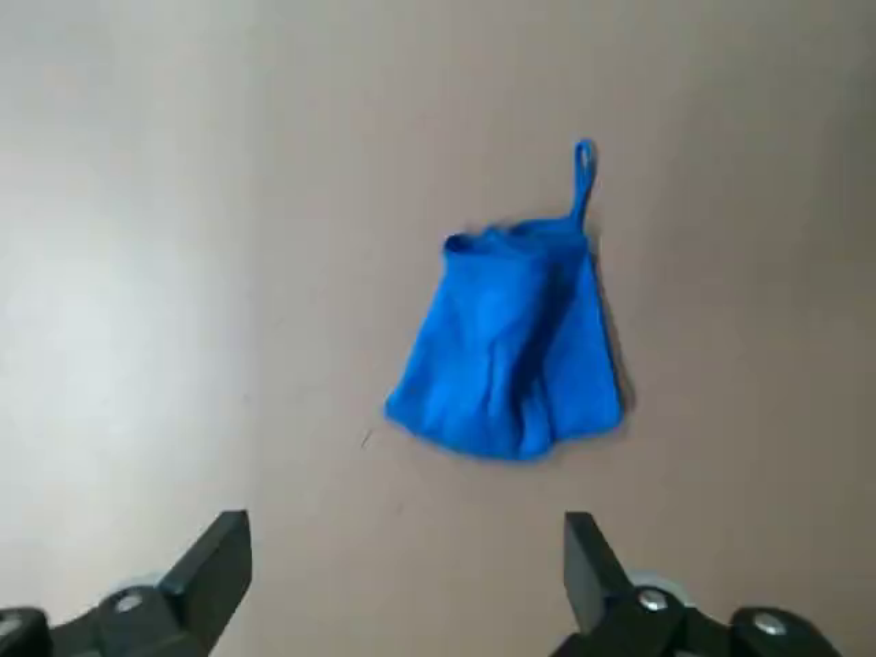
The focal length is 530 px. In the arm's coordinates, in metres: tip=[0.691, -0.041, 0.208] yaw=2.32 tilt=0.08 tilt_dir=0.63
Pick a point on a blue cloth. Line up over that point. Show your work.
Blue cloth: at (509, 375)
Going straight down, the gripper lands at: (430, 359)
Error right in the picture ~ 0.051 m
Error up in the picture ~ -0.009 m
Picture right, in the arm's axes = (cos(yaw), sin(yaw)) = (cos(2.32), sin(2.32)) = (-0.681, 0.732)
Picture up, in the arm's axes = (-sin(yaw), cos(yaw)) = (-0.732, -0.681)
Move = error right * picture right + error up * picture up = 0.051 * (-0.681, 0.732) + (-0.009) * (-0.732, -0.681) = (-0.028, 0.043) m
Goal = tip + move = (0.691, -0.041) + (-0.028, 0.043) = (0.663, 0.002) m
Length of the move = sqrt((-0.028)**2 + 0.043**2) = 0.051 m
Already lined up (within 0.02 m)? 0.051 >= 0.02, so no
